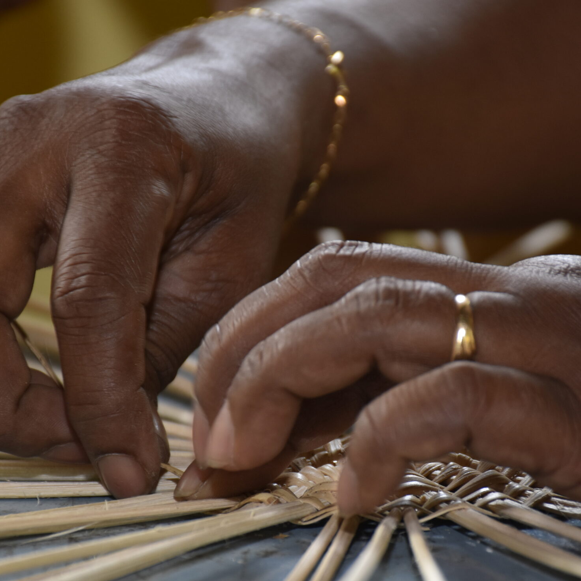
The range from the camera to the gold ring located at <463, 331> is 26.4 cm.
